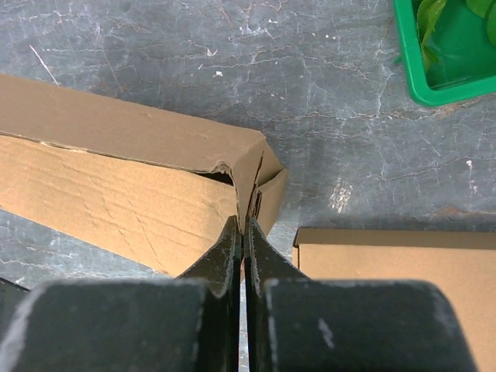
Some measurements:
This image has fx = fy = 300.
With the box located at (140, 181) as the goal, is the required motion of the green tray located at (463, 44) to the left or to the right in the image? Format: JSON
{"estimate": "left"}
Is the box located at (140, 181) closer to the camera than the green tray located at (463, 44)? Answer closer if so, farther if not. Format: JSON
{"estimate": "closer"}
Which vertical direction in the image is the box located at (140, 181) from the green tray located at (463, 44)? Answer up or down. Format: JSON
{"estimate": "down"}
